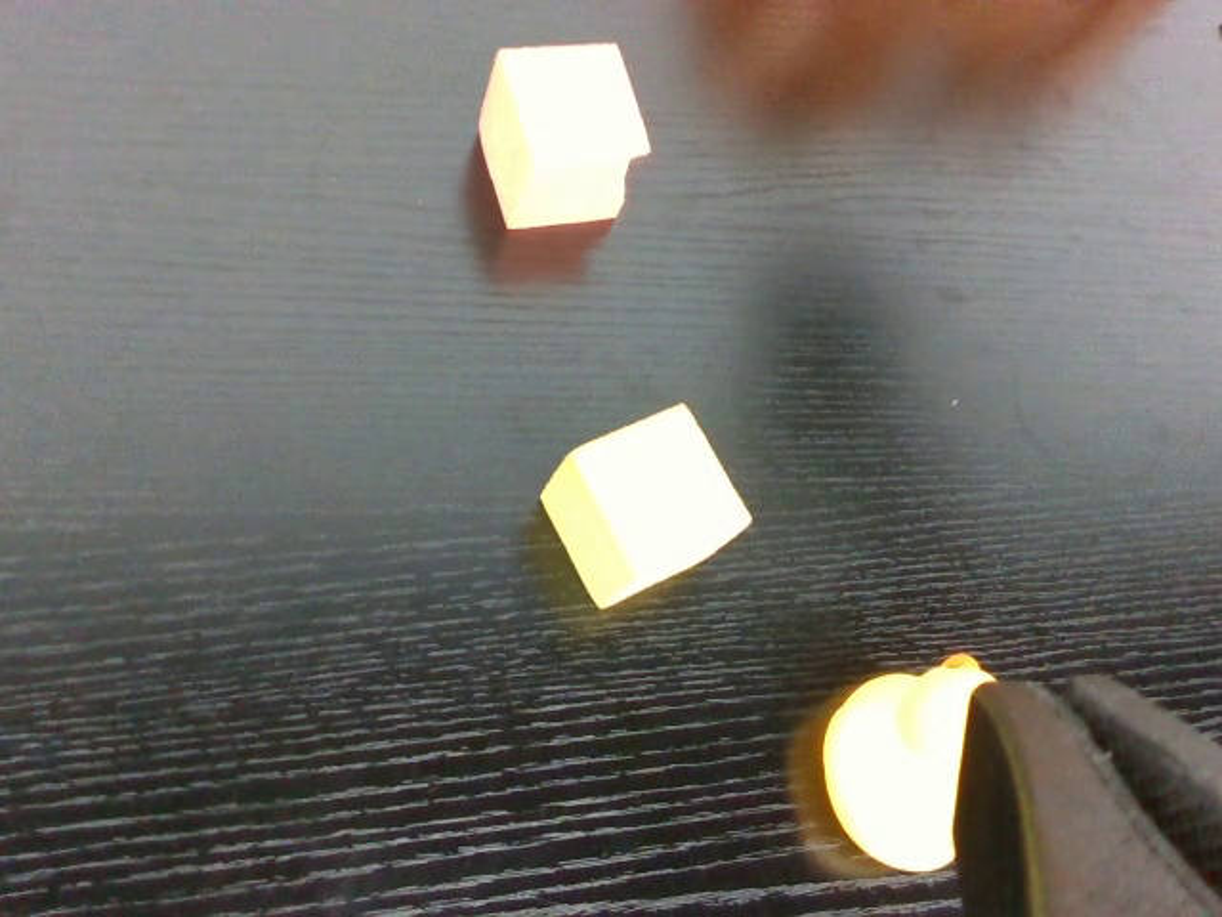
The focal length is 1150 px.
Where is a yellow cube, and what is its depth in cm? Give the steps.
Pixel: (642, 505)
Opposite edges: (564, 542), (720, 464)
Size in the image = √((720 − 564)² + (542 − 464)²) = 174 px
Actual size ≈ 4.8 cm
Depth = focal length × actual size / size in the image = 1150 × 4.8 / 174 = 31.7 cm
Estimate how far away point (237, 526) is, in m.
0.30
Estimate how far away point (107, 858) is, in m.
0.26
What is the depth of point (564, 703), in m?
0.30
